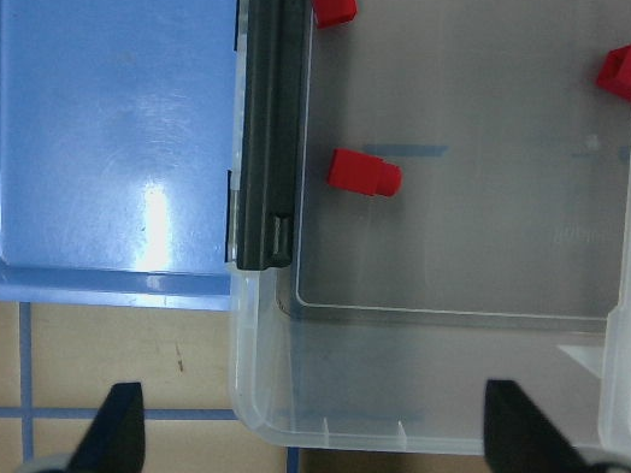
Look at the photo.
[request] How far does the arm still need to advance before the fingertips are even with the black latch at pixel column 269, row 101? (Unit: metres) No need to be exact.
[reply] 0.16
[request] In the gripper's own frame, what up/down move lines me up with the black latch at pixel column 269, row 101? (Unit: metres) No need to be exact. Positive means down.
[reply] -0.09
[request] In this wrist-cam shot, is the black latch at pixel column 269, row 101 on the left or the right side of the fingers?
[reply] left
